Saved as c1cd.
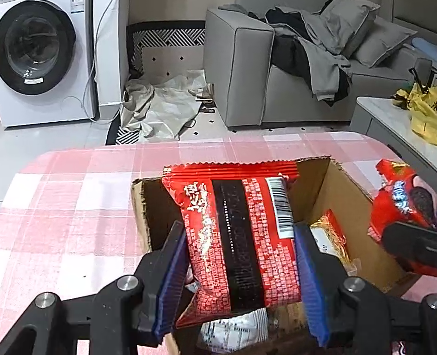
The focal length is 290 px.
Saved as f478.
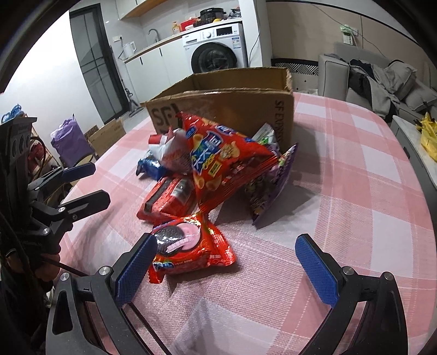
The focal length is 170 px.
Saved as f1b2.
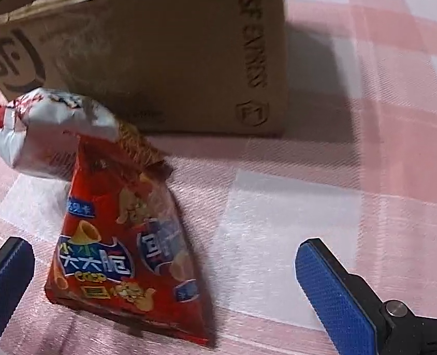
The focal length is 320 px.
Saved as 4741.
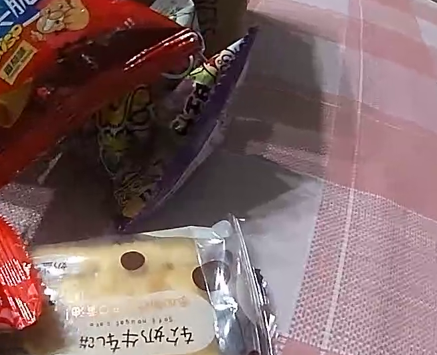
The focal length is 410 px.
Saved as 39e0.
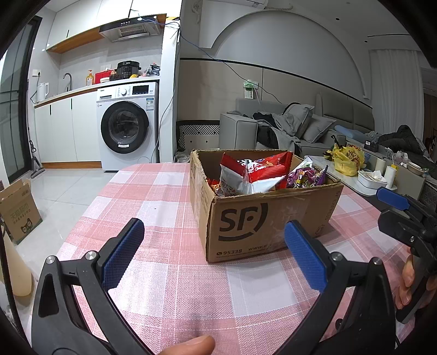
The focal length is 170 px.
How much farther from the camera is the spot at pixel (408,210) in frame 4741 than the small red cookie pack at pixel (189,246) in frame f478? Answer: 0.05 metres
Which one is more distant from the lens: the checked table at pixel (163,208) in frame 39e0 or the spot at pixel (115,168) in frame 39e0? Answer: the spot at pixel (115,168) in frame 39e0
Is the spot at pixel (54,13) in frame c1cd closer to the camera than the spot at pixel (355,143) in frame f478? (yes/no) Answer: no
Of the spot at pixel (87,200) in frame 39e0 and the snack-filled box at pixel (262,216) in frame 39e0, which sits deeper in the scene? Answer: the spot at pixel (87,200) in frame 39e0
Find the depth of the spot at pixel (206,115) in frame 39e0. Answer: ~2.31 metres
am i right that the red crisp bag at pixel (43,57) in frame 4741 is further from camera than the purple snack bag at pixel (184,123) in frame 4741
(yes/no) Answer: no
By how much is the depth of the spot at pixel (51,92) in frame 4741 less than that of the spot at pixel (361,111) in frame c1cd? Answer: 1.25 metres
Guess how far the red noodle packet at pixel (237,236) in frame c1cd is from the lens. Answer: ~0.11 metres
